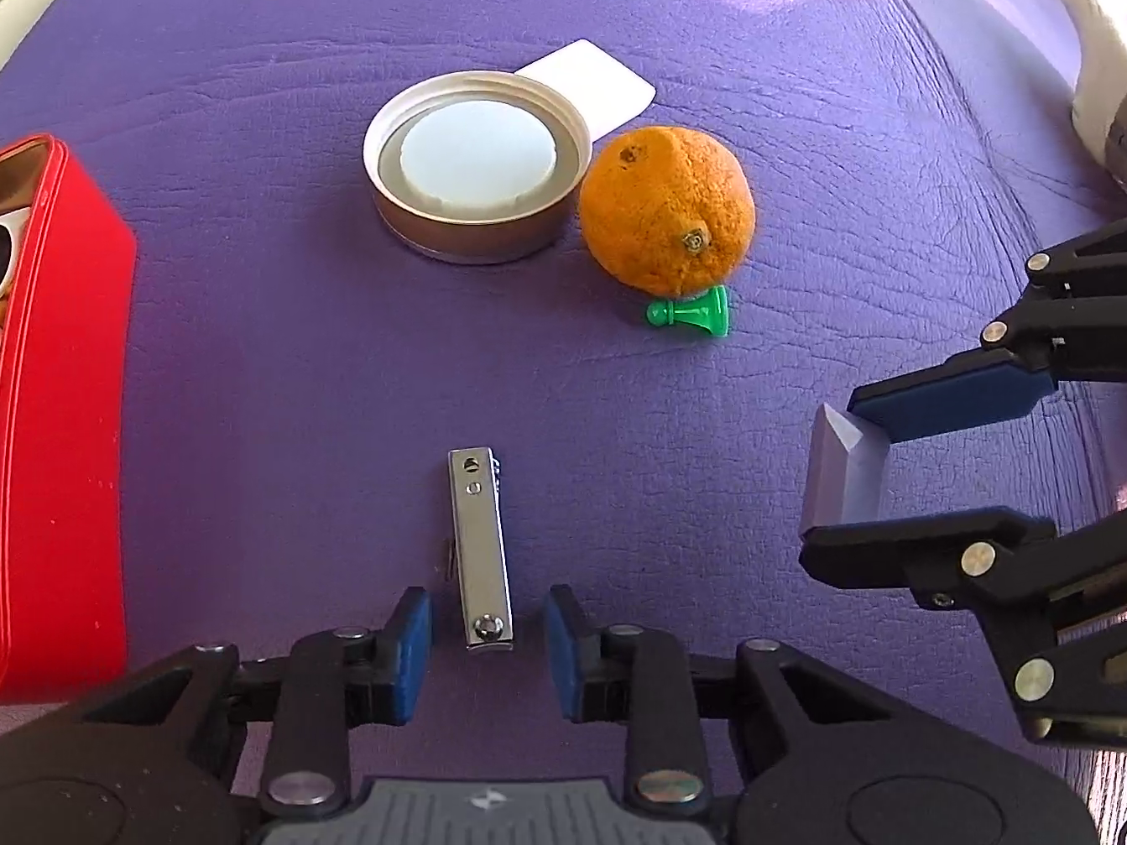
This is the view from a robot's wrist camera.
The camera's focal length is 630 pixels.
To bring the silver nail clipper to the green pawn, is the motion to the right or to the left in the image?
right
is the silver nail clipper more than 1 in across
no
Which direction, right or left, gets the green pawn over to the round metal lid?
left
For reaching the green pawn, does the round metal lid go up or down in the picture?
down
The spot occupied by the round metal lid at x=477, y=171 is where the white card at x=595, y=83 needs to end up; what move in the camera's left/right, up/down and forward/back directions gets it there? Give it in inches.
1.8 in left, 2.1 in down, 0.9 in back
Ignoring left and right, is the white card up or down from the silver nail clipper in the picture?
up
